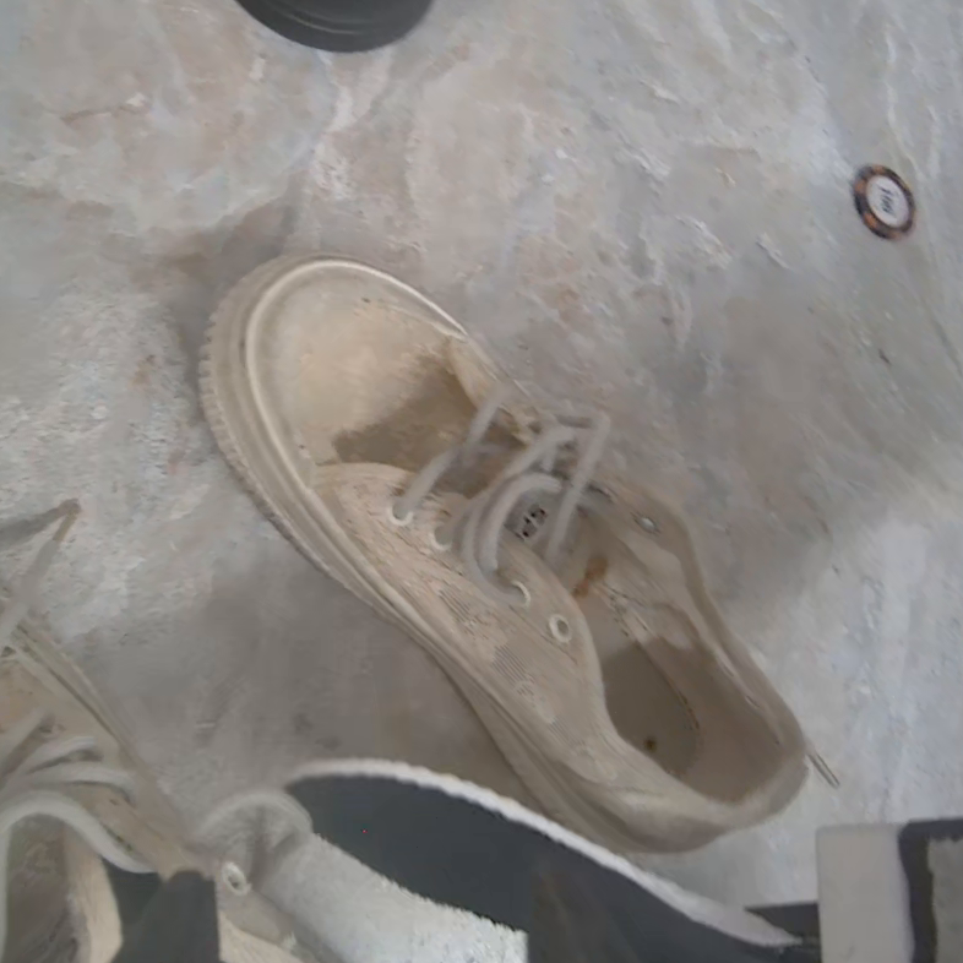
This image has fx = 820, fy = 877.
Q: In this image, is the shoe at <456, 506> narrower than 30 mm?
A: no
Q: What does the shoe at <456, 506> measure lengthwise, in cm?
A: 22.6 cm, roughly.
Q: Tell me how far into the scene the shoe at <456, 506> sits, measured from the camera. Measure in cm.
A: Close to 25.3 cm.
